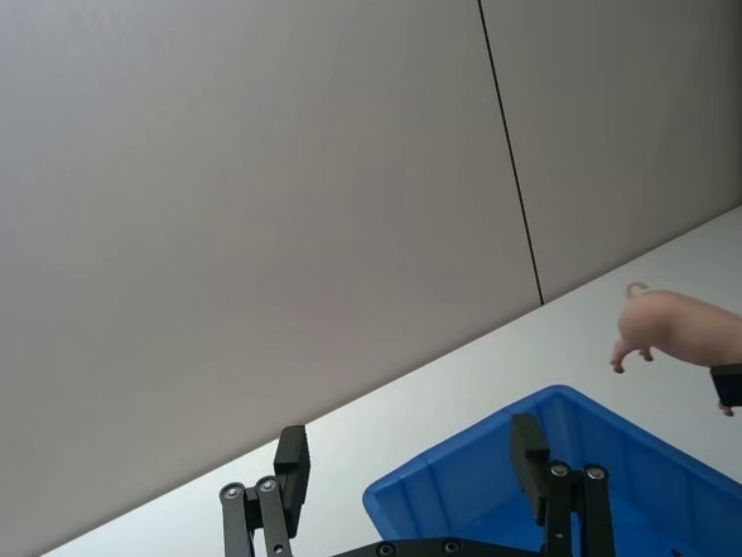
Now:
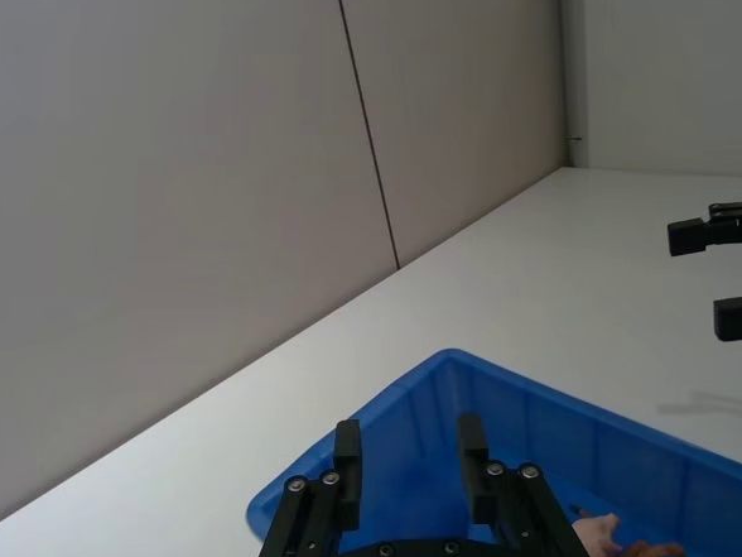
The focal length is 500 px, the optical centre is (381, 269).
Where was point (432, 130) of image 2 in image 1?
[581, 171]
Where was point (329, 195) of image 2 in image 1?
[473, 234]
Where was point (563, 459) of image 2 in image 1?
[662, 507]
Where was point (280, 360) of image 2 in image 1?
[419, 380]
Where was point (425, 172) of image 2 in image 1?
[574, 211]
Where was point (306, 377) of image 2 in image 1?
[438, 397]
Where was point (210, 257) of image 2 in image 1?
[365, 286]
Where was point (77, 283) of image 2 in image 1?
[264, 302]
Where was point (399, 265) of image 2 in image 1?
[542, 302]
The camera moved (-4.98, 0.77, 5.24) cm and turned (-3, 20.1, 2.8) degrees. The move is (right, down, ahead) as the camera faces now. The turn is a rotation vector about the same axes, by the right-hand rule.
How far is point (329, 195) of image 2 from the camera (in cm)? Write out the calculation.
Match in image 1: (473, 234)
Lens distortion: small
Corrected for the turn = (473, 234) rotated by (3, -20.1, -2.8) degrees = (293, 207)
Disparity in x = 293 - 329 = -36 px
Pixels from centre = 293 - 381 = -88 px
Depth = (focal length * move right - pixels from centre * move ahead) / disparity = (500 * (-4.98) - (-88) * 5.24) / (-36) = (-2490 - (-461.12)) / (-36) = -2028.88 / (-36) = 56.4 cm
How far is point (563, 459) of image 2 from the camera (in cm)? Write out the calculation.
Match in image 1: (662, 507)
Lens distortion: small
Corrected for the turn = (662, 507) rotated by (3, -20.1, -2.8) degrees = (468, 442)
Disparity in x = 468 - 563 = -95 px
Pixels from centre = 468 - 381 = 87 px
Depth = (focal length * move right - pixels from centre * move ahead) / disparity = (500 * (-4.98) - 87 * 5.24) / (-95) = (-2490 - 455.88) / (-95) = -2945.88 / (-95) = 31.0 cm
